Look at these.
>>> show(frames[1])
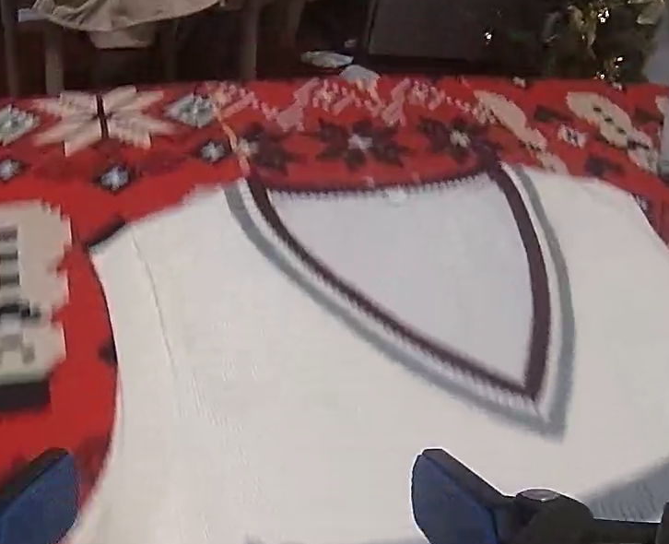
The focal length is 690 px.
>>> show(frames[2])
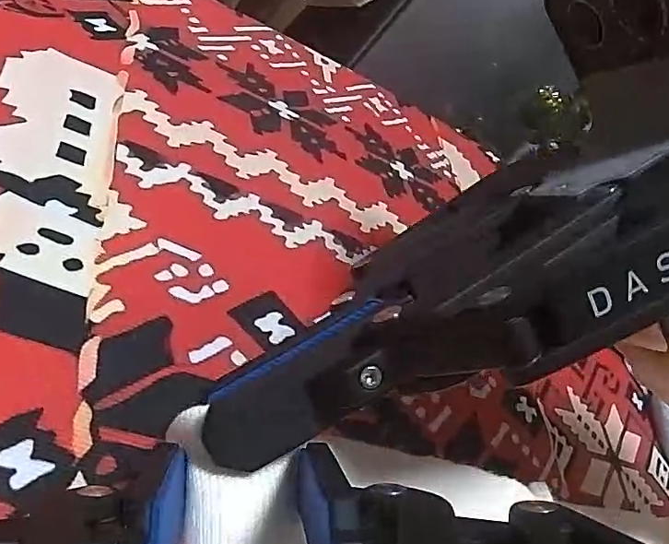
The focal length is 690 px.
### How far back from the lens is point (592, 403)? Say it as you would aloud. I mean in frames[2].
Three hundred sixty-five millimetres.

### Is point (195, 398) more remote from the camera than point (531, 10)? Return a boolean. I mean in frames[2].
False

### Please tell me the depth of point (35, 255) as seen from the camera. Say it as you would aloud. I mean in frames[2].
One hundred ninety-one millimetres.

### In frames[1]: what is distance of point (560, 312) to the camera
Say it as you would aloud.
Three hundred sixty-five millimetres.

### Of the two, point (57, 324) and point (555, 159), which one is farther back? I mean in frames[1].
Point (555, 159).

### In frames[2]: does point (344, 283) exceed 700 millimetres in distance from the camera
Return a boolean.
False

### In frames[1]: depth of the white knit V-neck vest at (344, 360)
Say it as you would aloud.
Three hundred twelve millimetres.

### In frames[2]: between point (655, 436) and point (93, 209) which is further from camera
Point (655, 436).

